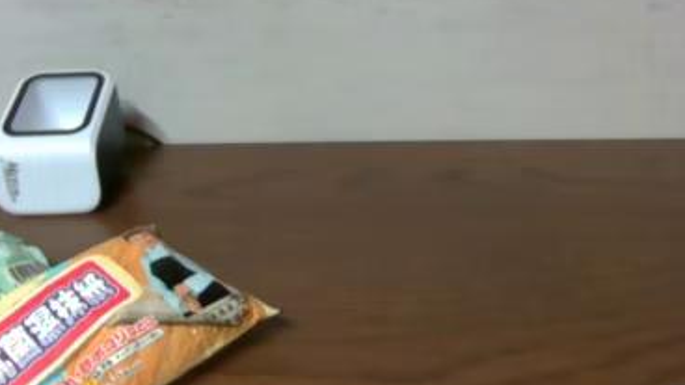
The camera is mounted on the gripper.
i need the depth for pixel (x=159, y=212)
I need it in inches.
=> 19.4
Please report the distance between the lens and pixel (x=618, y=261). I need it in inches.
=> 16.5
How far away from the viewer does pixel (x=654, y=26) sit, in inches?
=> 22.2
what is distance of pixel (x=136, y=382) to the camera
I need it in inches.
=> 11.5
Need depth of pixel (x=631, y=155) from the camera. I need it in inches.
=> 22.5
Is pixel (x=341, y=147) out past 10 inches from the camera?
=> Yep.
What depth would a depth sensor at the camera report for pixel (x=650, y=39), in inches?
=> 22.4
